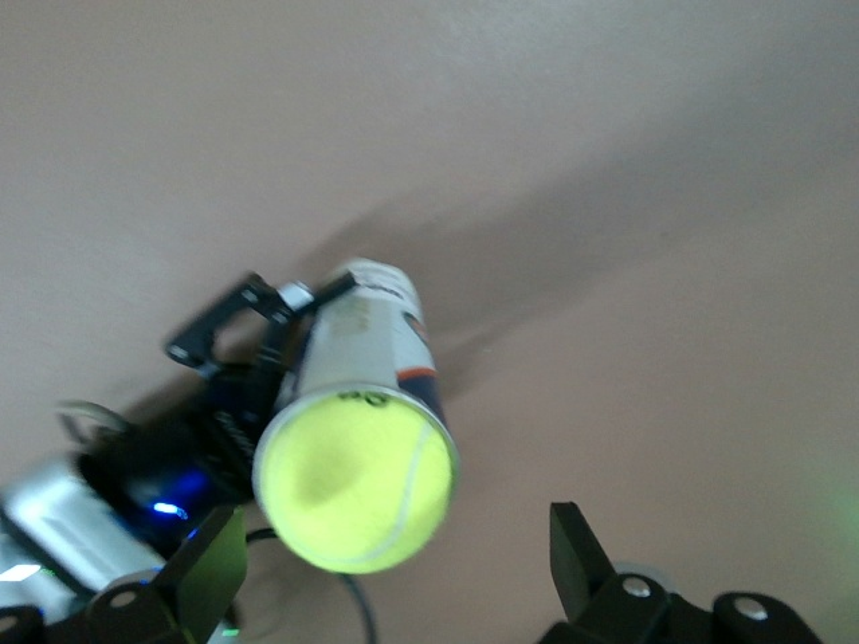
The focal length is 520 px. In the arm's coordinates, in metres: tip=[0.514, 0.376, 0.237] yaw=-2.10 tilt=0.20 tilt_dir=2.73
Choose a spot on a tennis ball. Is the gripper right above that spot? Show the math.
Tennis ball: pixel (356, 466)
Spot straight below the gripper: (400, 476)
Error right in the picture ≈ -0.015 m
Error up in the picture ≈ 0.004 m
Picture right, in the arm's axes = (cos(yaw), sin(yaw)) = (cos(-2.10), sin(-2.10)) = (-0.505, -0.863)
Picture up, in the arm's axes = (-sin(yaw), cos(yaw)) = (0.863, -0.505)
Move = error right · picture right + error up · picture up = -0.015 · (-0.505, -0.863) + 0.004 · (0.863, -0.505) = (0.011, 0.011) m
Goal = tip + move = (0.514, 0.376) + (0.011, 0.011) = (0.525, 0.387) m
Length of the move = √(0.011² + 0.011²) = 0.016 m
Lined up (within 0.02 m)? 0.016 < 0.02, so yes
